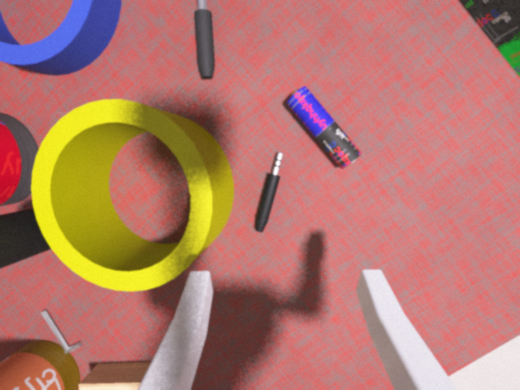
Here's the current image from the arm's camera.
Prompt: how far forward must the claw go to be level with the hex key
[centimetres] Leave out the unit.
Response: 3.4

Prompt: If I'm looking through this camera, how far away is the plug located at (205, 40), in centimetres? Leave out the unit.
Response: 16.9

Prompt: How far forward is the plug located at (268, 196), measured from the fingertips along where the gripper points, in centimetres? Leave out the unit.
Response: 6.1

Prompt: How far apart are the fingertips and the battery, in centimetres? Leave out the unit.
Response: 8.6

